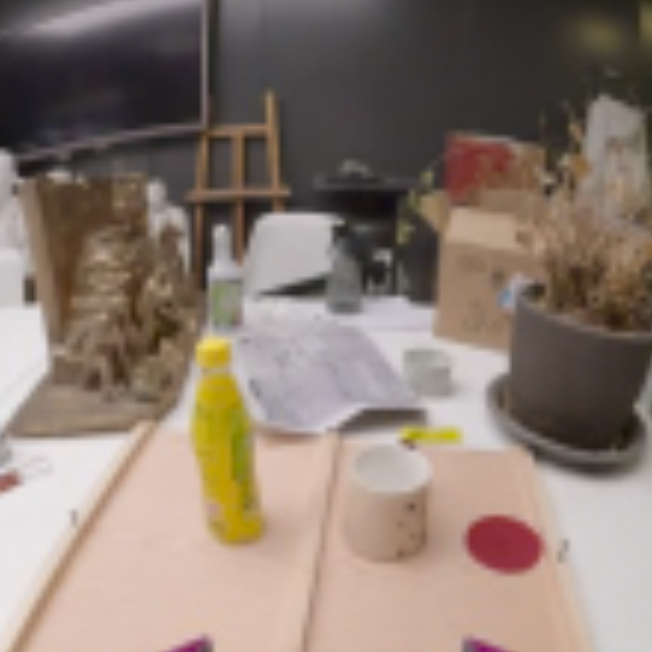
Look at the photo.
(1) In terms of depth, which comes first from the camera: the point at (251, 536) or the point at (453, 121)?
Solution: Looks like the point at (251, 536).
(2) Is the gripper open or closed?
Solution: The gripper is open, with its two tips set well apart at the bottom edge.
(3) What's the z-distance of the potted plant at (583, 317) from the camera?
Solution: I'd say 66.6 cm.
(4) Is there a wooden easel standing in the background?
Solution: Yes, a wooden easel stands against the dark wall.
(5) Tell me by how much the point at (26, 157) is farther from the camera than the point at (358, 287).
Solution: Roughly 125.3 cm.
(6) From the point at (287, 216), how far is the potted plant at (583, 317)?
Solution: I'd say 152.1 cm.
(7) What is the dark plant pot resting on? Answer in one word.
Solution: Saucer
